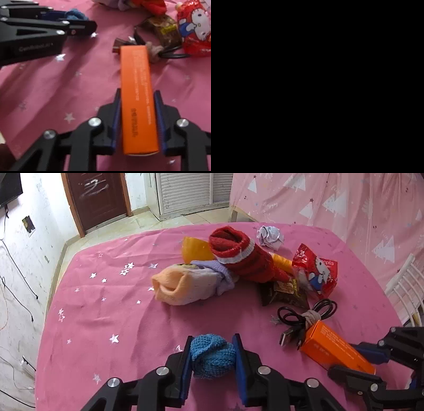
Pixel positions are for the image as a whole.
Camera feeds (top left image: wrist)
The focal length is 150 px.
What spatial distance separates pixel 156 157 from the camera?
4.12 inches

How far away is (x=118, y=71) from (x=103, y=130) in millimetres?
81

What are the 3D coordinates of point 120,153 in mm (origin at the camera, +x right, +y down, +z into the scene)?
(9, 55, 112)

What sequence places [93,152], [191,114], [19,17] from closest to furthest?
[93,152] → [191,114] → [19,17]

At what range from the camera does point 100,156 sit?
0.113 meters

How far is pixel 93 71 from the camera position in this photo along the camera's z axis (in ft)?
0.508

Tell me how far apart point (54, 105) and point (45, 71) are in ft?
0.156

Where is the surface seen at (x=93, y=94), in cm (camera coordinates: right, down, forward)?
(-1.2, 0.9, 14.2)

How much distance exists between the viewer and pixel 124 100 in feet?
0.356

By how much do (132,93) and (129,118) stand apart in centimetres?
1.9

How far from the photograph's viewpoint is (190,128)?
6.9 cm

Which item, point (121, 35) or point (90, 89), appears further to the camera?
point (121, 35)

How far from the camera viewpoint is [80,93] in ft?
0.477

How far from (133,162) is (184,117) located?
0.059m

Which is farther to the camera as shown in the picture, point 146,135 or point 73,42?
point 73,42

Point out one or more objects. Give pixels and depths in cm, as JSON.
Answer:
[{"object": "red Hello Kitty wrapper", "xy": [203, 28], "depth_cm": 11.4}, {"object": "brown snack wrapper", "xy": [165, 28], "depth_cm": 14.5}, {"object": "long orange box", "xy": [139, 98], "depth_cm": 10.7}, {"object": "blue ball", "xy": [77, 15], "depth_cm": 17.0}]

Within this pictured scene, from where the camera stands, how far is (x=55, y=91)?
151 millimetres

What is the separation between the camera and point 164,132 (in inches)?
2.94
